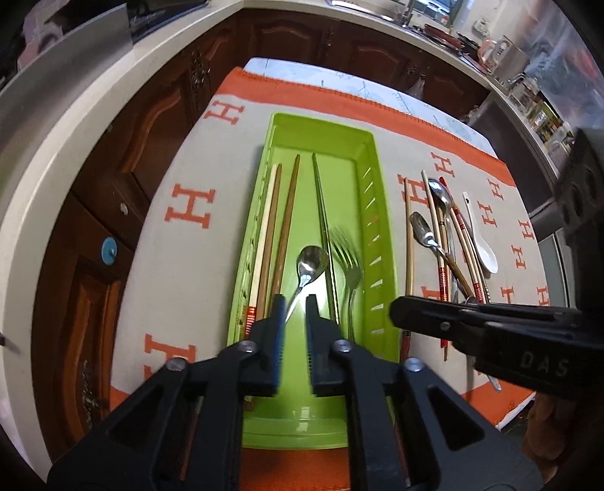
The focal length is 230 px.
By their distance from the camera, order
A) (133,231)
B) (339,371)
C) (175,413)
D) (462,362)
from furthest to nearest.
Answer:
(133,231) → (462,362) → (339,371) → (175,413)

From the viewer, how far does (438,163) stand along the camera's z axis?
0.317 metres

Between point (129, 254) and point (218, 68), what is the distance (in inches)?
22.63

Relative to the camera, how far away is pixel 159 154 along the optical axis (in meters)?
0.354

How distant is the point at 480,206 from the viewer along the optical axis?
0.990 feet

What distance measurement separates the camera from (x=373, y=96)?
0.382 metres

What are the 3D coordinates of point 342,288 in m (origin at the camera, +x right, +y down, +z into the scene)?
(0.041, 0.046, 0.202)

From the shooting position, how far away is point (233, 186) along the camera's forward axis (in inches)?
8.99

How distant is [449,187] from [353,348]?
332 mm

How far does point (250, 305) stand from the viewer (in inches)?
6.99

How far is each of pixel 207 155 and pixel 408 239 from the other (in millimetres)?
245

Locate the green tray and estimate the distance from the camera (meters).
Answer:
[385, 227], 0.190 meters

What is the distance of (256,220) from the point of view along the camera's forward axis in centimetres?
18.8

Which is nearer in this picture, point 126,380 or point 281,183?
point 126,380

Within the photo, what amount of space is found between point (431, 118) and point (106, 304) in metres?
0.698

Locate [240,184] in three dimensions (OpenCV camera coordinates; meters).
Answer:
(-0.057, -0.055, 0.231)

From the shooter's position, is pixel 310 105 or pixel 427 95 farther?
pixel 427 95

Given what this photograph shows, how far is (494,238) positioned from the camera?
27.8 centimetres
